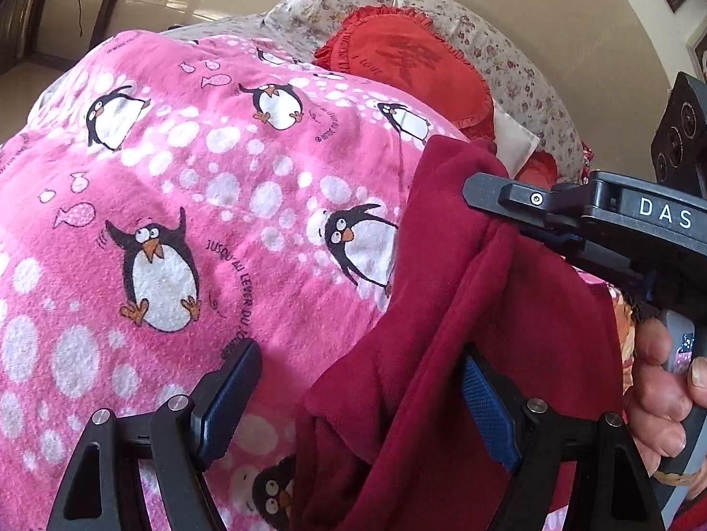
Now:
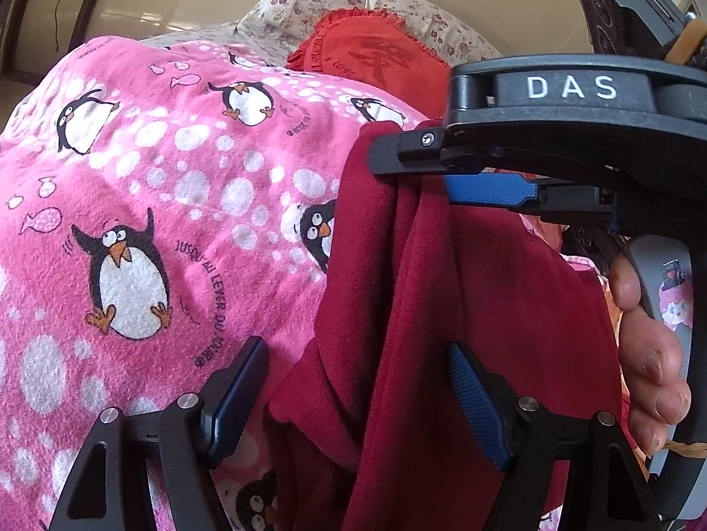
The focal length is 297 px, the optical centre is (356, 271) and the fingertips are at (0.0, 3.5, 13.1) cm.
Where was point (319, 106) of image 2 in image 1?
[347, 112]
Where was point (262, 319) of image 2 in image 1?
[286, 315]
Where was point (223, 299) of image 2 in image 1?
[251, 296]
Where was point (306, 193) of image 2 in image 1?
[332, 199]
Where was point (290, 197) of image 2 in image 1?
[317, 203]
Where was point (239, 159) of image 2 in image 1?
[269, 163]
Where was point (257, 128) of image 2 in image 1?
[286, 132]
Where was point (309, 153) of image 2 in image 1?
[336, 159]
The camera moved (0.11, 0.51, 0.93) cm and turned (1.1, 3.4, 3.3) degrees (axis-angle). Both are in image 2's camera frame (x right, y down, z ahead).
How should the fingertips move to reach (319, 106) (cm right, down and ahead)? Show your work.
Same point in image 1: (347, 112)
Lens distortion: too large to triangulate
Depth ≈ 19.1 cm
Right of the camera ≈ -2.7 cm
Down from the camera ≈ -12.0 cm
From the fingertips = (right, down, depth) − fingertips = (-2.7, -12.0, 19.1) − (0.0, 3.5, 13.1) = (-2.7, -15.5, 6.0) cm
Between the fingers? no
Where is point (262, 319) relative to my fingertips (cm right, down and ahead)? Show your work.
Same point in image 1: (286, 315)
Lens distortion: small
Without the rotation = (286, 315) rotated by (-1.1, -3.4, -3.3) degrees = (270, 326)
Disparity in x = 270 − 262 = 8 px, too small to triangulate
Depth ≈ 12.0 cm
Right of the camera ≈ -4.0 cm
Down from the camera ≈ 2.0 cm
From the fingertips = (right, down, depth) − fingertips = (-4.0, 2.0, 12.0) − (0.0, 3.5, 13.1) = (-4.0, -1.5, -1.1) cm
Between the fingers? maybe
